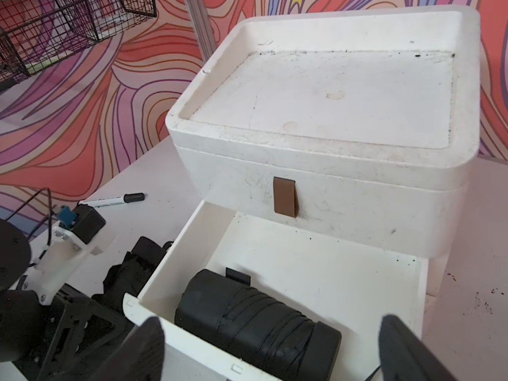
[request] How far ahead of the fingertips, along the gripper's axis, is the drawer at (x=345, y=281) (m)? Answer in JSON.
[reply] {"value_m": 0.176}
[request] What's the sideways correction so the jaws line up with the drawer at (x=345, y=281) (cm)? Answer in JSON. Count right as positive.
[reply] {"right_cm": 7.4}
